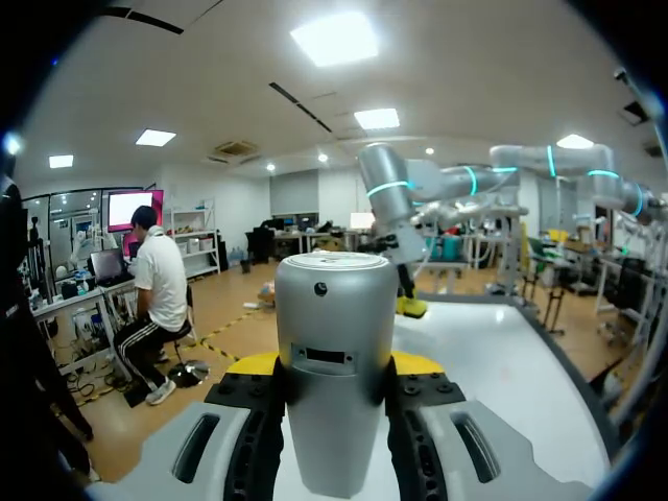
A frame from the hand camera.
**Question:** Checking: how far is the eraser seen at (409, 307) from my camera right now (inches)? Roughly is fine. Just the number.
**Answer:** 20

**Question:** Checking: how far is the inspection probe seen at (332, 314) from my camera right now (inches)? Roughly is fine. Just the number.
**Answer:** 3

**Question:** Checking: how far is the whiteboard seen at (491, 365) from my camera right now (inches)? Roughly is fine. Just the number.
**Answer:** 13

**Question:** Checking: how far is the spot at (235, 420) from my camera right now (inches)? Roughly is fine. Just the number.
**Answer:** 2

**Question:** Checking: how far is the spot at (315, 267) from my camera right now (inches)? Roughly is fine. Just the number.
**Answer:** 3

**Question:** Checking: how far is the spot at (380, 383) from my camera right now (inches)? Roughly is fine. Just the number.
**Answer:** 3

